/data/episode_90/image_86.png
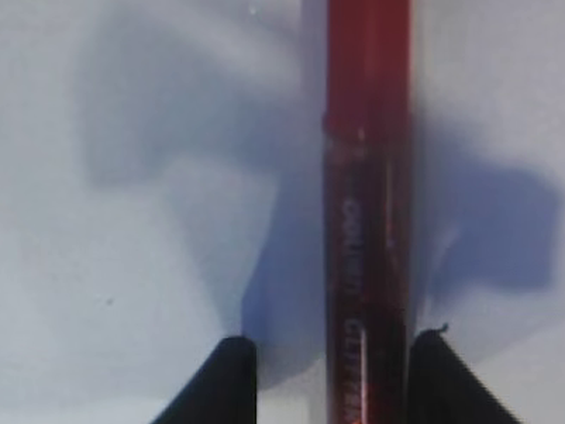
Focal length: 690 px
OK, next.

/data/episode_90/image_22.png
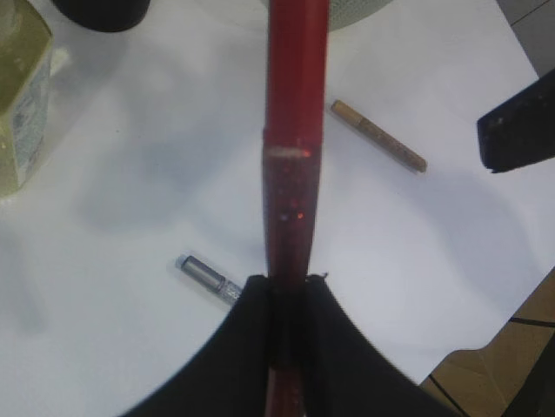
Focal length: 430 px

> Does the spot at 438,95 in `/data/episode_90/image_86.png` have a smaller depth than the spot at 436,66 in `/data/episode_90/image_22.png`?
Yes.
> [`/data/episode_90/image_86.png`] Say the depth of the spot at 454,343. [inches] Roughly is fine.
5 inches.
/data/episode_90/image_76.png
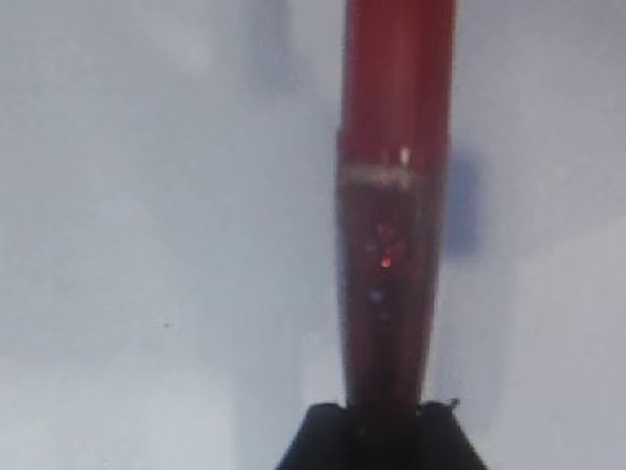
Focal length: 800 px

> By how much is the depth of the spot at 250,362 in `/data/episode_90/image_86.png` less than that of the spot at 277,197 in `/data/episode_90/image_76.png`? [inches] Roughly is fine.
2 inches.
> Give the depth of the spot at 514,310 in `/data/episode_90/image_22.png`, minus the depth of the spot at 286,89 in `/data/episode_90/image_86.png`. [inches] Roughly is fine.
15 inches.
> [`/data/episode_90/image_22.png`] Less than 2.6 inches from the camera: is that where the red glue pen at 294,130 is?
No.
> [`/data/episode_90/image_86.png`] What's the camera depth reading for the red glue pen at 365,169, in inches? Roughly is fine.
4 inches.
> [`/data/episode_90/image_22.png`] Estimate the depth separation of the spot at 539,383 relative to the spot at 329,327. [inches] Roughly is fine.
15 inches.
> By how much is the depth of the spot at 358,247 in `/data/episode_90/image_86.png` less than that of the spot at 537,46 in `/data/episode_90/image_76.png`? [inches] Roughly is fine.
2 inches.
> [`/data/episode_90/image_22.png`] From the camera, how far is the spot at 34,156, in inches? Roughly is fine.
11 inches.
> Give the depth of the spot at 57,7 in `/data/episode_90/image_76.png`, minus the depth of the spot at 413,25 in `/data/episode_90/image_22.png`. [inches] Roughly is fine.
-15 inches.
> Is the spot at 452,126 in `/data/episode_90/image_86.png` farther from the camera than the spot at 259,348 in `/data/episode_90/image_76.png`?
No.
